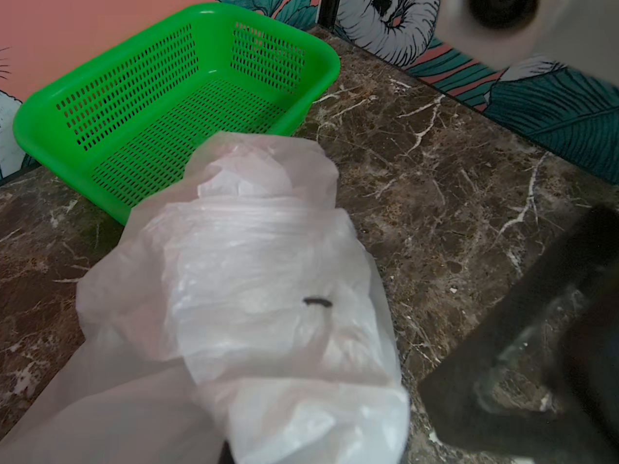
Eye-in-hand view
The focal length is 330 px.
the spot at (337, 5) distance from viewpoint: 73.8 cm.
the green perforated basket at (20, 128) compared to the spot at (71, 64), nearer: The green perforated basket at (20, 128).
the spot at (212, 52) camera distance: 52.9 cm.
